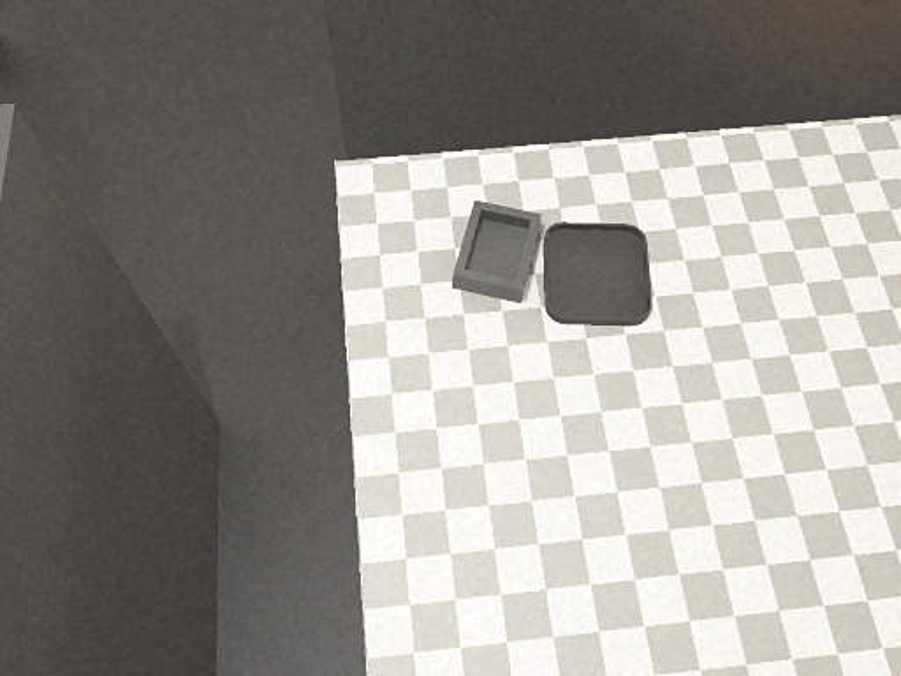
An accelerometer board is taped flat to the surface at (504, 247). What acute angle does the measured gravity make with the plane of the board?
90 deg
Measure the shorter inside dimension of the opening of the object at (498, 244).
4.8 cm
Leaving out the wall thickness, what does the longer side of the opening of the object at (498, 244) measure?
6.8 cm
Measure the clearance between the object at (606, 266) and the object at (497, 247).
0.6 cm
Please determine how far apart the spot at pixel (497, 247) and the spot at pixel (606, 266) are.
10.5 cm
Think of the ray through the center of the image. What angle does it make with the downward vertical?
26 deg
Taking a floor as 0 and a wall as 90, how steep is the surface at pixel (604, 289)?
0 deg
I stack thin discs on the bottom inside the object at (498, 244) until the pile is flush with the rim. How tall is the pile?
1.6 cm
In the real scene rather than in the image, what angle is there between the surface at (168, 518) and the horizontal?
90 deg
